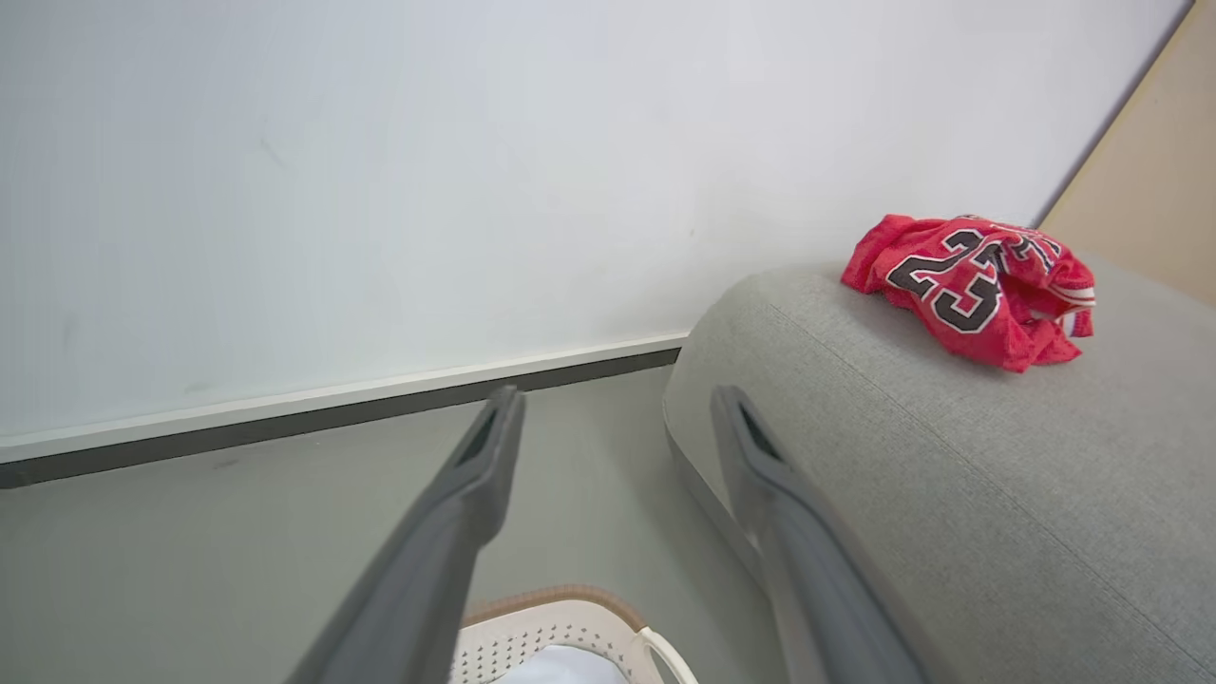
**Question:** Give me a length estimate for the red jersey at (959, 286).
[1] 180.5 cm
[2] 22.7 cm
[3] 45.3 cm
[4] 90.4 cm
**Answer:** 2

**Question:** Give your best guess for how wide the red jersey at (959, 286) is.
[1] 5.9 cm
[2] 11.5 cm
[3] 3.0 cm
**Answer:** 2

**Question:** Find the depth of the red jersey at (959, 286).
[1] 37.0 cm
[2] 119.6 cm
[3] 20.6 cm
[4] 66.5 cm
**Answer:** 1

